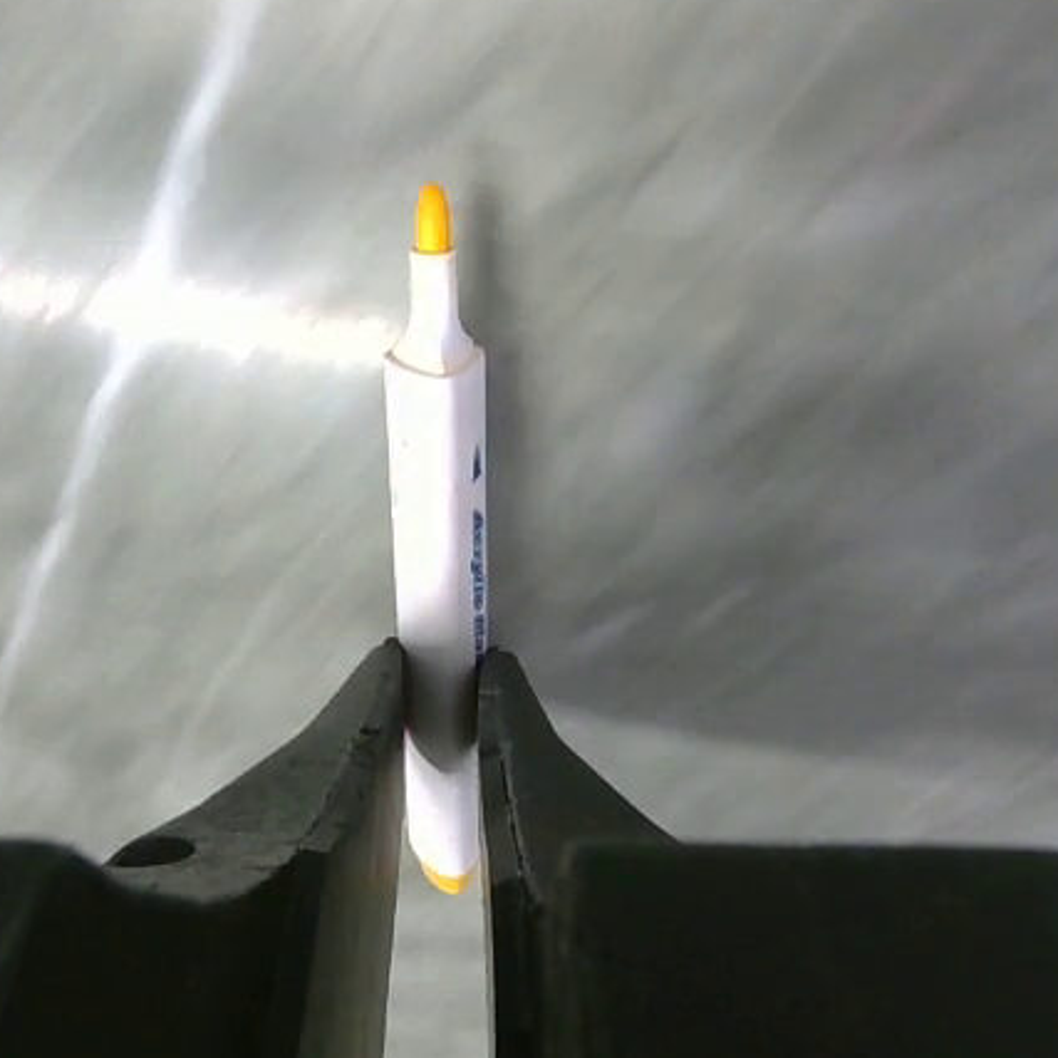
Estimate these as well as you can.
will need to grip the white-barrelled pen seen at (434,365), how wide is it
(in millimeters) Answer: Somewhere near 12 millimeters.
